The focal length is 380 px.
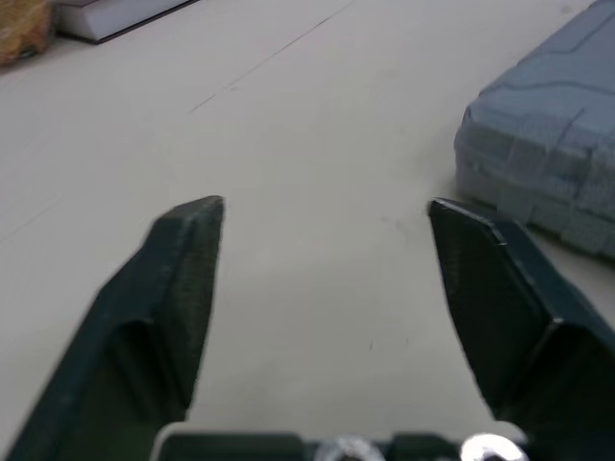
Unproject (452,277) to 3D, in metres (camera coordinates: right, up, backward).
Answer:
(0.032, -0.010, -0.083)

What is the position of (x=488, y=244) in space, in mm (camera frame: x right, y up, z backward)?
(33, -2, -69)

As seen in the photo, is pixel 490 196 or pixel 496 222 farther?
pixel 490 196

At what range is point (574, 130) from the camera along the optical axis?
143mm

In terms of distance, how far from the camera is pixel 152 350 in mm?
60

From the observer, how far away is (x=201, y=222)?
7.8 centimetres

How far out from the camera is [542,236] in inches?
6.64

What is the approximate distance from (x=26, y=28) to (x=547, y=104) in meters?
0.47

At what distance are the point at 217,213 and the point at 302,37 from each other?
1.106 ft

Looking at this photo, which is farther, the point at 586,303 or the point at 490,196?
the point at 490,196

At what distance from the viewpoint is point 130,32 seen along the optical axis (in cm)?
47.0

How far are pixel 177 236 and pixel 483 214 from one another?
0.06 m

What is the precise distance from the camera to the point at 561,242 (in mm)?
164

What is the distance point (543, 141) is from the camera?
0.15 metres

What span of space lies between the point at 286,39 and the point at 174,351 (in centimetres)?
38.0

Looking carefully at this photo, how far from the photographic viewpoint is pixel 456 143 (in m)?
0.18

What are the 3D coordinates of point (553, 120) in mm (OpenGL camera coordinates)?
(99, 45, -149)

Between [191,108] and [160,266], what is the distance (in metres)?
0.27

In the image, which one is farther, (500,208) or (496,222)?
(500,208)

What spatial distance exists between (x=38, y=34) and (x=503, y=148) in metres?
0.47

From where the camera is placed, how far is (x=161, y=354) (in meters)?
0.06
